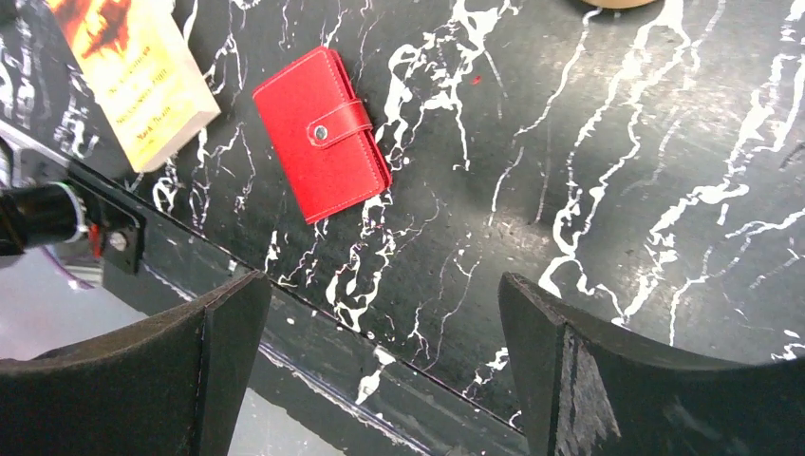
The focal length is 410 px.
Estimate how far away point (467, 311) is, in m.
0.293
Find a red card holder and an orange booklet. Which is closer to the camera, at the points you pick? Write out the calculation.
Red card holder: pixel (314, 116), depth ≈ 28.1 cm
Orange booklet: pixel (143, 78), depth ≈ 33.8 cm
Comparison: 28.1 < 33.8
Closer to the camera: red card holder
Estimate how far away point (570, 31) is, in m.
0.229
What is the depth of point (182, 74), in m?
0.321
